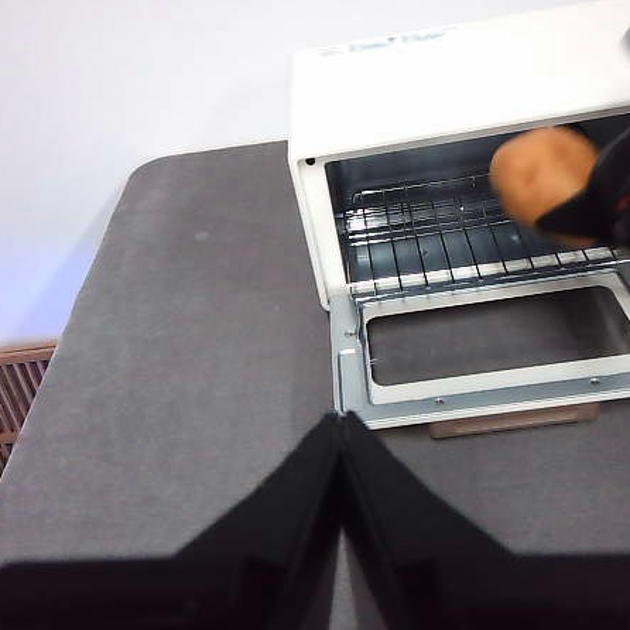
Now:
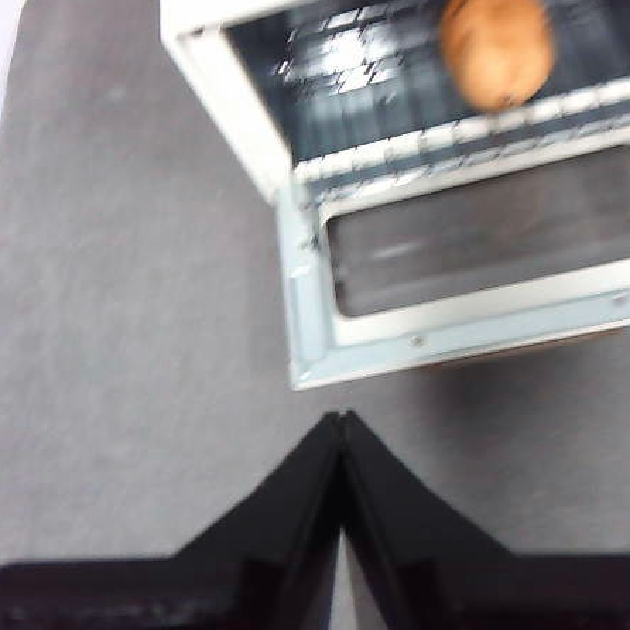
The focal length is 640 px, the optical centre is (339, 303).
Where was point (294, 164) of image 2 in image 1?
[348, 282]
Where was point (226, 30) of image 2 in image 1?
[330, 164]
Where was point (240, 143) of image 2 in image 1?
[312, 252]
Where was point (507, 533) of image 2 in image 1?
hidden
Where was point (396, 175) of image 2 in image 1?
[426, 293]
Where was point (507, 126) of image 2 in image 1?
[508, 270]
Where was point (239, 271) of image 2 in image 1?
[287, 362]
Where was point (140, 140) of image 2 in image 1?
[215, 268]
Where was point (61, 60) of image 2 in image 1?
[157, 211]
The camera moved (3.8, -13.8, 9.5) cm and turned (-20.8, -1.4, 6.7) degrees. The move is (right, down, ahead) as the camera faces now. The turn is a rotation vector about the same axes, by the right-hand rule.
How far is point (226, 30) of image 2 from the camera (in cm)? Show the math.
Same point in image 1: (330, 164)
Lens distortion: small
Corrected for the turn = (330, 164) rotated by (20.8, 1.4, -6.7) degrees = (312, -111)
Parallax in y = -111 - 30 = -141 px
Pixels from centre = -111 - 303 = -414 px
Depth = (focal length * move down - pixels from centre * move ahead) / parallax = (640 * (-13.8) - (-414) * 9.5) / (-141) = (-8832 - (-3933)) / (-141) = -4899 / (-141) = 34.7 cm
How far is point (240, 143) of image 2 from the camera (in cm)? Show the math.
Same point in image 1: (312, 252)
Lens distortion: small
Corrected for the turn = (312, 252) rotated by (20.8, 1.4, -6.7) degrees = (305, 4)
Parallax in y = 4 - 143 = -139 px
Pixels from centre = 4 - 303 = -299 px
Depth = (focal length * move down - pixels from centre * move ahead) / parallax = (640 * (-13.8) - (-299) * 9.5) / (-139) = (-8832 - (-2840.5)) / (-139) = -5991.5 / (-139) = 43.1 cm
